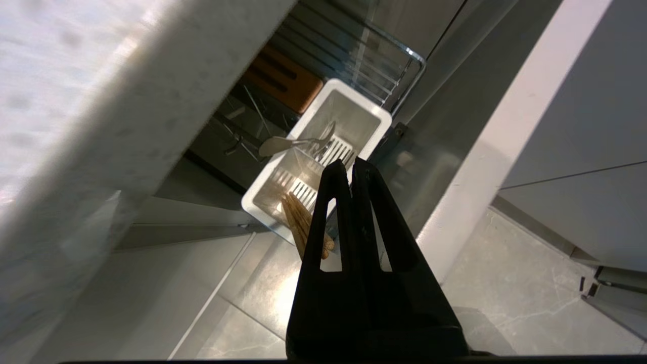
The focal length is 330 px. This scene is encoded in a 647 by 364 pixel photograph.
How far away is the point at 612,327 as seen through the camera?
2.804 feet

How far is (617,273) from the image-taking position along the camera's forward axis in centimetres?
77.2

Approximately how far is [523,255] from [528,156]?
0.412m

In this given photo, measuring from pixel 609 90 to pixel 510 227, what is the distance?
0.595 metres

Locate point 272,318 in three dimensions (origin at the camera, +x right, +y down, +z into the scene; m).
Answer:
(-0.132, 0.339, 0.852)

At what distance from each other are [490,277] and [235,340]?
0.697 metres

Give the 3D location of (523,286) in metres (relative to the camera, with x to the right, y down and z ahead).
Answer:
(0.536, 0.262, 0.867)

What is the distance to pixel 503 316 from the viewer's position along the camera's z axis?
0.862 meters

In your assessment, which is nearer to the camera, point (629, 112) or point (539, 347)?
point (629, 112)

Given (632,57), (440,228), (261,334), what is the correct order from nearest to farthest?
(440,228) < (632,57) < (261,334)

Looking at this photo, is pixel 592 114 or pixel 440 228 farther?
pixel 592 114

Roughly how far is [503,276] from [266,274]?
637 mm

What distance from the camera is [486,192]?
5.36 inches

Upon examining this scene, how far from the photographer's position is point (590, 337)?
85.5 centimetres

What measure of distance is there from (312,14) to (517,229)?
31.85 inches

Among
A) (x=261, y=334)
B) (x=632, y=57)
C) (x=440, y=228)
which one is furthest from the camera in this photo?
(x=261, y=334)

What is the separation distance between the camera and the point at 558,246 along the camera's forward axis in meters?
0.866

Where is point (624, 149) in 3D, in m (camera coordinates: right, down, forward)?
(0.416, -0.054, 0.445)

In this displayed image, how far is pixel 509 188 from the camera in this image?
2.440 feet

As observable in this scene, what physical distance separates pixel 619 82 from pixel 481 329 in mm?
710

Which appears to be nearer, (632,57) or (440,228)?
(440,228)

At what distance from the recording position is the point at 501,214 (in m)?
0.902

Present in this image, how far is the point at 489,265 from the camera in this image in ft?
2.895
